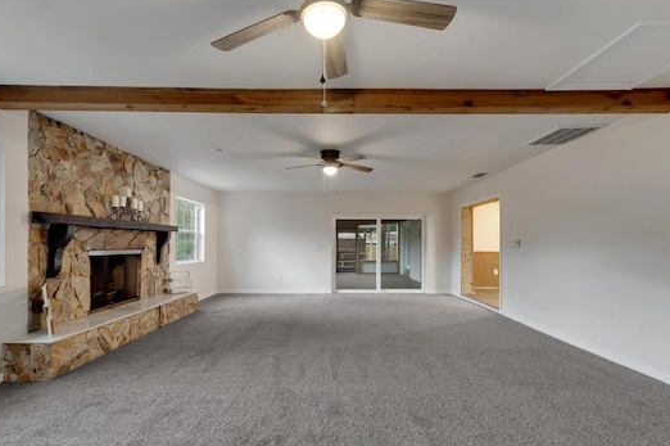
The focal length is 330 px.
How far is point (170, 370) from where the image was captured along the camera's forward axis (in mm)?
3033

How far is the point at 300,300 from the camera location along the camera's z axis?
6906mm

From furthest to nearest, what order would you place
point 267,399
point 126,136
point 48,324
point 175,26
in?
point 126,136, point 48,324, point 267,399, point 175,26

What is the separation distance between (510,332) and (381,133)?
3207 mm

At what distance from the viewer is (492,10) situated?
1.88m

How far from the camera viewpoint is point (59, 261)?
3391 millimetres

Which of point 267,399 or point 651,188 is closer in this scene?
point 267,399

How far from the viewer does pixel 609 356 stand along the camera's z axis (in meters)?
3.38

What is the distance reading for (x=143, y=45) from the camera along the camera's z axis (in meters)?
2.22

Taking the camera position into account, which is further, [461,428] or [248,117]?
[248,117]

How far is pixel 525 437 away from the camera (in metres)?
1.98

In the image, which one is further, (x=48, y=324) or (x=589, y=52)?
(x=48, y=324)

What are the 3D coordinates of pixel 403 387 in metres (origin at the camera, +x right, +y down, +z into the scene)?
(0.57, 1.38, 2.67)

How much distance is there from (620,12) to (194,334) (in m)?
4.94

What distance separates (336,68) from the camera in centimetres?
205

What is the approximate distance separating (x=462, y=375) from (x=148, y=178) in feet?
16.7

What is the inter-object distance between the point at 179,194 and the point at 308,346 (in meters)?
4.03

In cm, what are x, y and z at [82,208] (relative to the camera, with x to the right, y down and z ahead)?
(-295, -16, 383)

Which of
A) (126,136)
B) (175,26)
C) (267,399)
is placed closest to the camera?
(175,26)

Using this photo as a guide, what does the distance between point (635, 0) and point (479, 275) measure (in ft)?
24.6

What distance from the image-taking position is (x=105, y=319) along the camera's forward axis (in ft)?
12.0

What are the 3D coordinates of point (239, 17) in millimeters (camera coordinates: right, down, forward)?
(-555, -1182, 1952)

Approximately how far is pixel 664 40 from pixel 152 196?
5966mm
